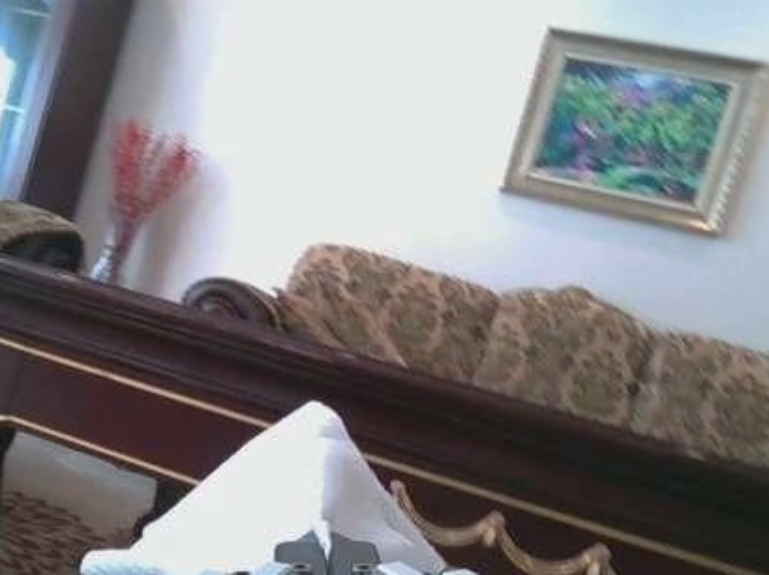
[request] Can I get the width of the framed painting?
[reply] 788 mm
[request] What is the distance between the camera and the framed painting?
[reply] 2742 mm
